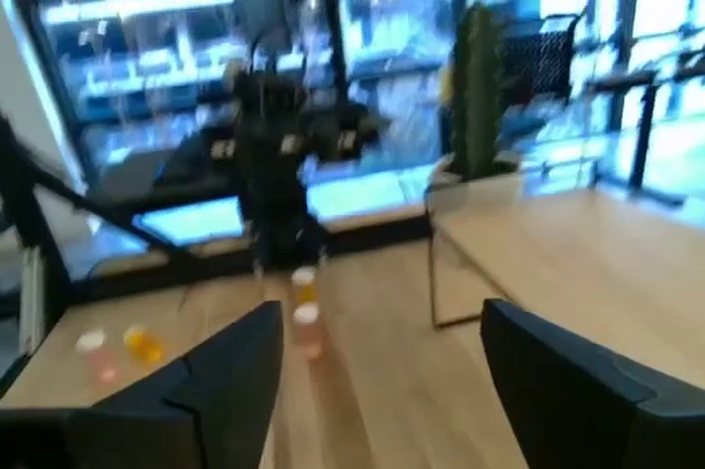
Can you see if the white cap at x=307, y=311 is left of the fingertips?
yes
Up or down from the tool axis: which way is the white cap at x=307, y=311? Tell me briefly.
Move down.
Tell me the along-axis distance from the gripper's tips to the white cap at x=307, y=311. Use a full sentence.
The forward distance from the fingertips along the gripper's pointing direction to the white cap at x=307, y=311 is 34.6 centimetres.
